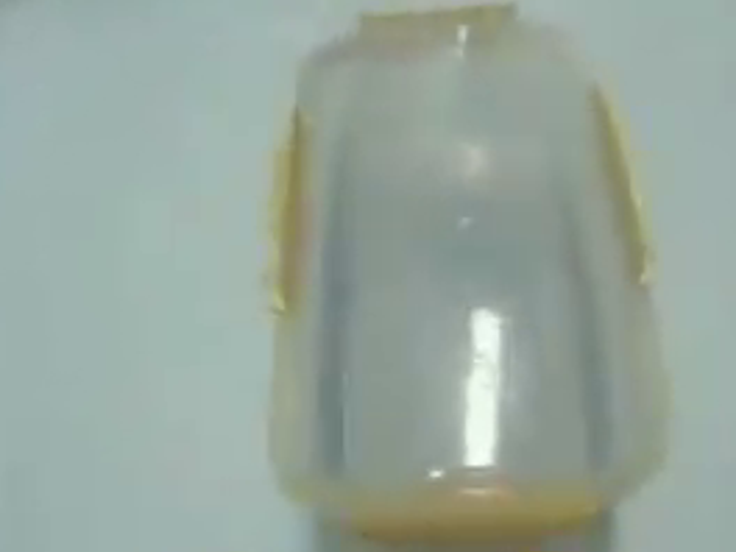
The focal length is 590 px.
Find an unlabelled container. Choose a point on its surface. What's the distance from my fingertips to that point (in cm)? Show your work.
Where the fingertips would meet: pixel (369, 513), depth: about 12.4 cm
Unlabelled container: pixel (469, 388), depth: about 22.5 cm
Forward = object depth - fingertip depth = 22.5 - 12.4 = 10.1 cm
Right of the fingertips: about 3.7 cm
Down from the fingertips: about -1.0 cm
Distance = sqrt(forward^2 + right^2 + down^2) = sqrt(10.1^2 + 3.7^2 + (-1.0)^2) = 10.8 cm
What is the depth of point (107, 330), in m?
0.260
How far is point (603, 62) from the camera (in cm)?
28.6
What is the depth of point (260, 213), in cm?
27.3
